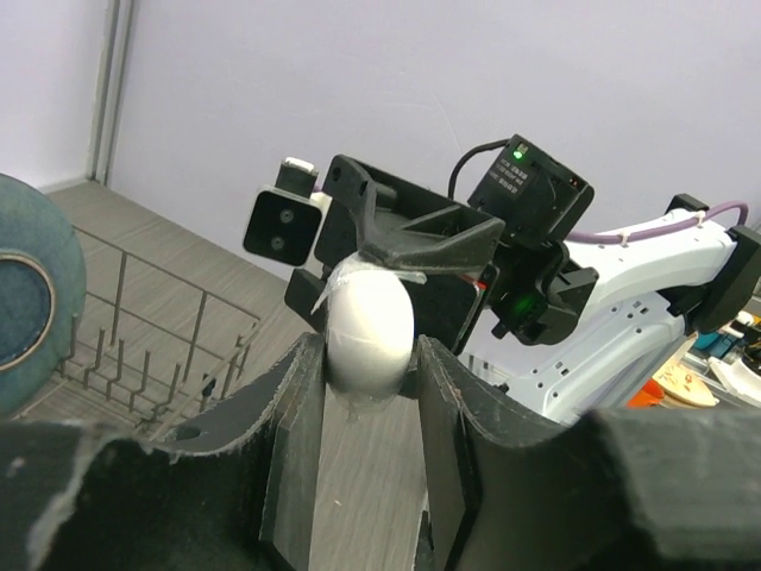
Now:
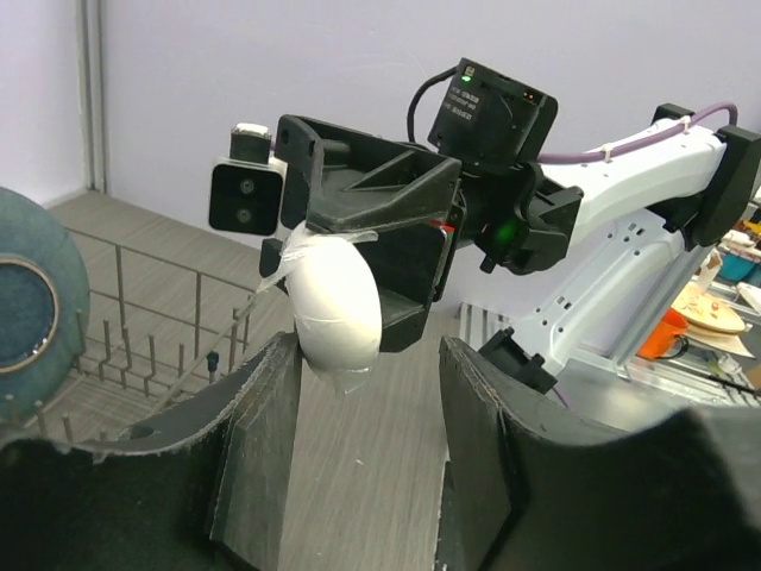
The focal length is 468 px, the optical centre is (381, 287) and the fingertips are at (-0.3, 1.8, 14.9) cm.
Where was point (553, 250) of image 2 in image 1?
[563, 327]
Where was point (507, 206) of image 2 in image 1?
[529, 279]
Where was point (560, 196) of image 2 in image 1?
[576, 276]
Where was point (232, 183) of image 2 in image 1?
[273, 211]
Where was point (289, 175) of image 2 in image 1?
[332, 211]
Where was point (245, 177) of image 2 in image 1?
[286, 207]
